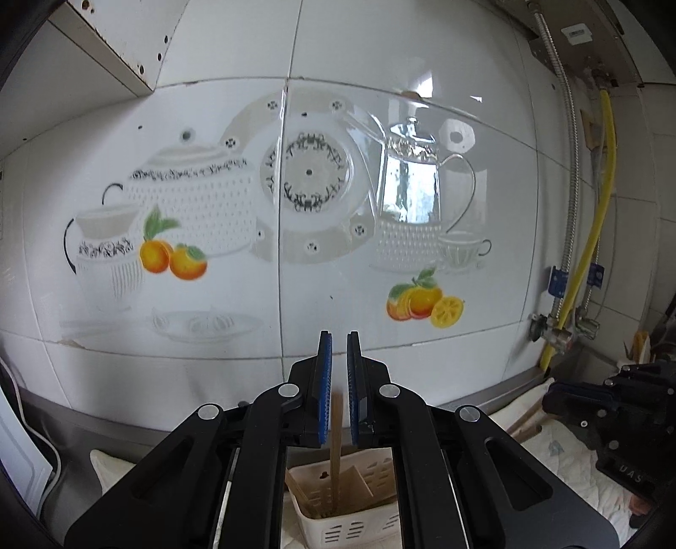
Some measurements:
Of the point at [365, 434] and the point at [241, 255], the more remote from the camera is the point at [241, 255].
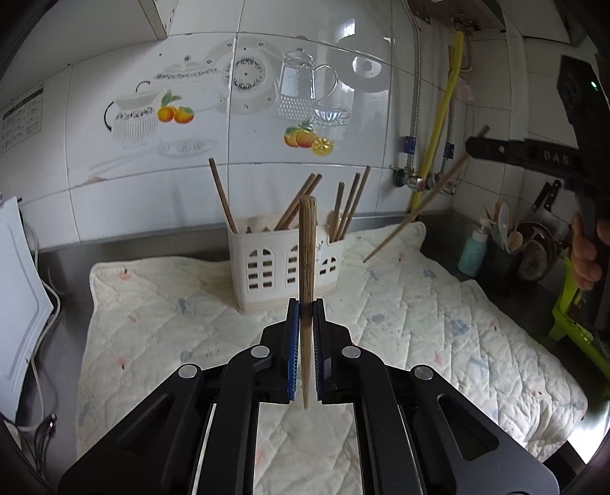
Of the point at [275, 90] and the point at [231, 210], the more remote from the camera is the point at [231, 210].
